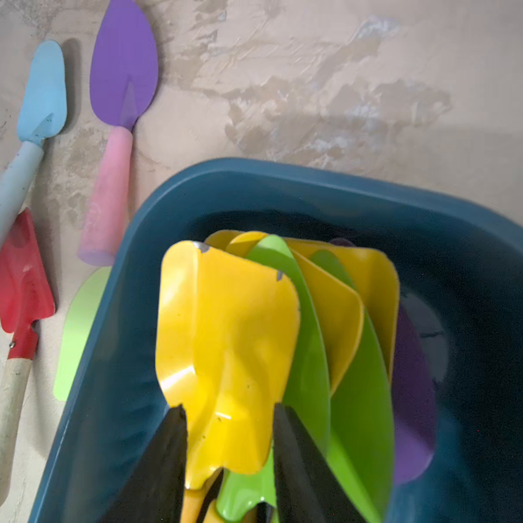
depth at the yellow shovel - 12 cm
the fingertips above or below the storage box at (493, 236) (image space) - below
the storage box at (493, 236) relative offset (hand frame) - 7 cm to the right, 6 cm up, 2 cm forward
